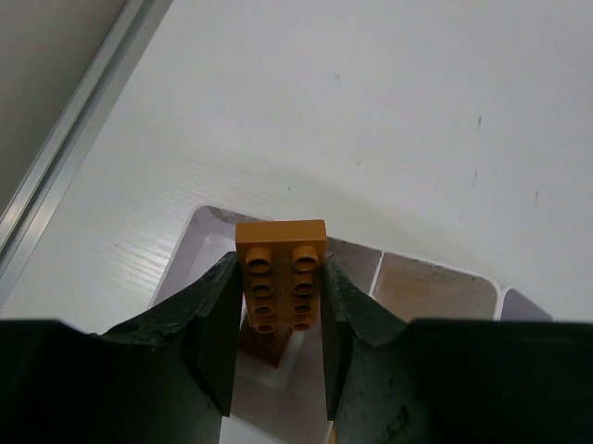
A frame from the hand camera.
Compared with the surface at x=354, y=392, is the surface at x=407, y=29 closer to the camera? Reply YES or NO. NO
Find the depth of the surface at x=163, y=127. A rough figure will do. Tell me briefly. Close to 11 in.
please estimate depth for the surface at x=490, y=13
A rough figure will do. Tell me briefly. Close to 15 in.
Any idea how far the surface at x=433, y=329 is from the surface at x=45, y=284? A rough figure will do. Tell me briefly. About 11 in apart.
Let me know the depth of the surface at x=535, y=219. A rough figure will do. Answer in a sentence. Its depth is about 13 in.
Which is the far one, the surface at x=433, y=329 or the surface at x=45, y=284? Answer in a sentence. The surface at x=45, y=284 is further away.
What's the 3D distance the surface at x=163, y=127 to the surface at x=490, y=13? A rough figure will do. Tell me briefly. Just about 14 in.
